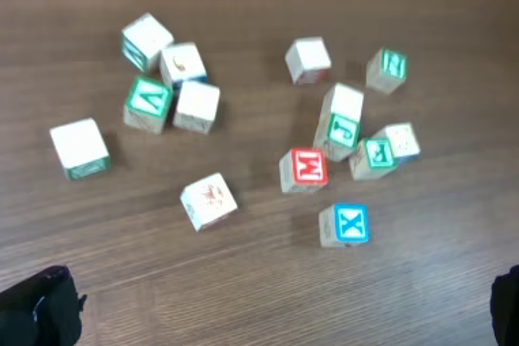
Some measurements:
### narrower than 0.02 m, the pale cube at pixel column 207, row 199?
Nope

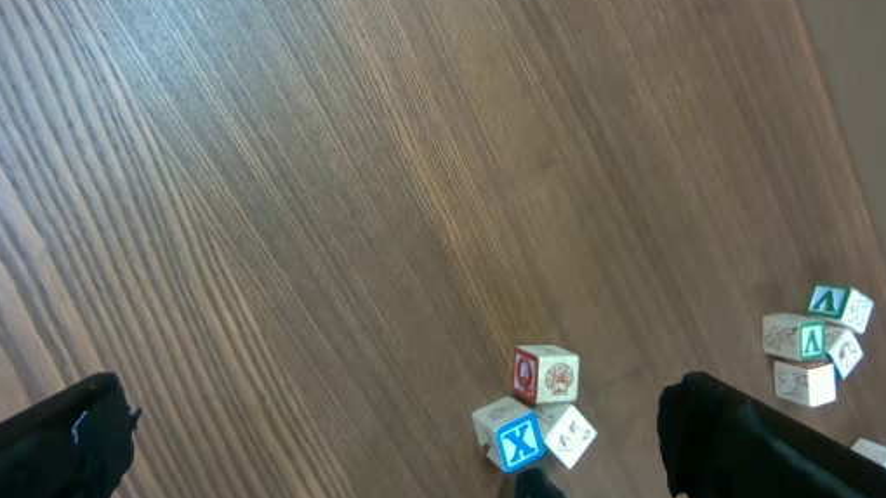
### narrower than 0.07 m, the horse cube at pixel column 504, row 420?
Yep

